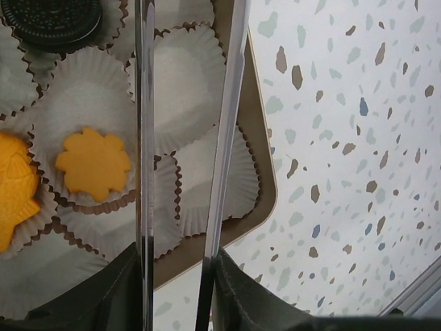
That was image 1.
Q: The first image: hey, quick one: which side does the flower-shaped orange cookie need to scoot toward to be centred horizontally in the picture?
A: right
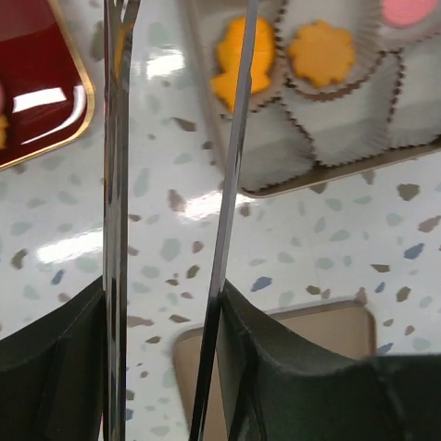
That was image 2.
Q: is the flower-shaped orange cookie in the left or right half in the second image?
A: right
